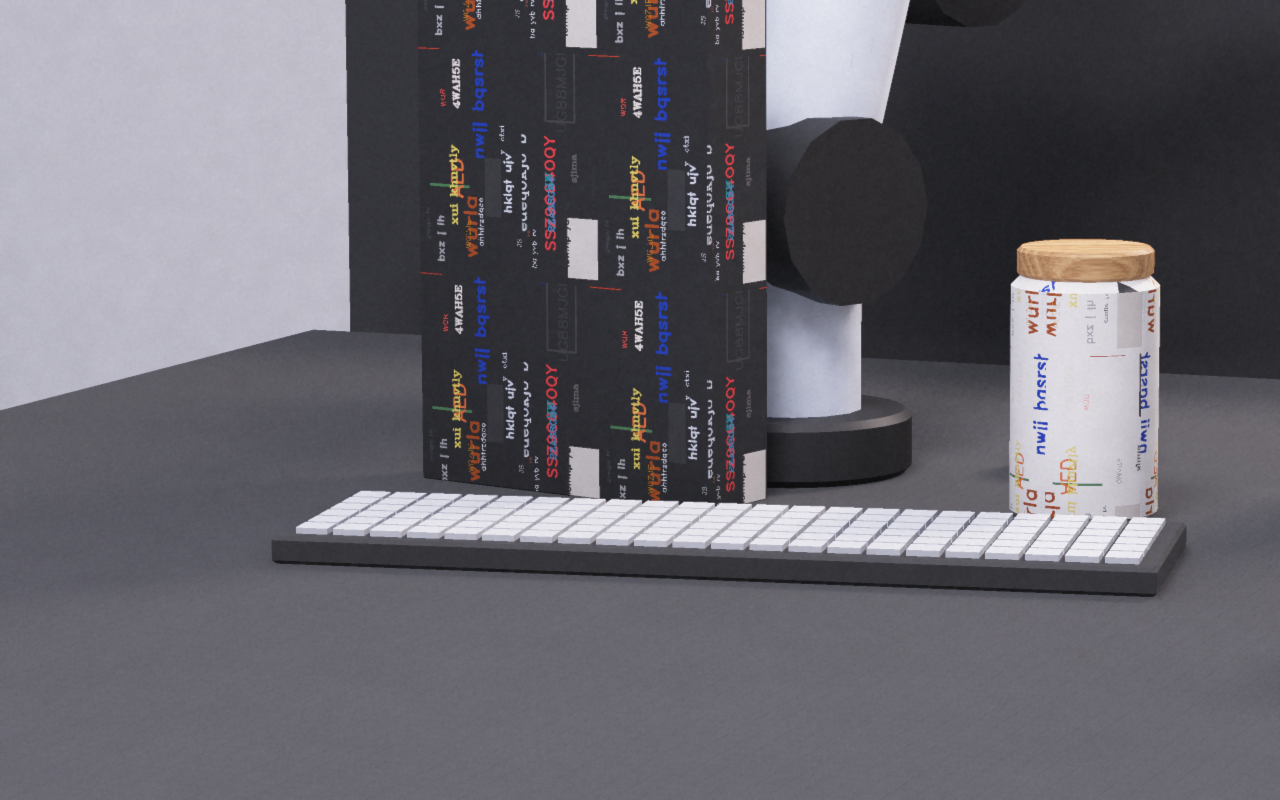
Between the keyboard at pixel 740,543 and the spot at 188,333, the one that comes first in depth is the keyboard at pixel 740,543.
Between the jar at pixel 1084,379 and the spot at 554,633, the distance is 1.2 ft.
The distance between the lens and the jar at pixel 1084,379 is 7.1 ft.
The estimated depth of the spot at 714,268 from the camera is 7.3 ft.
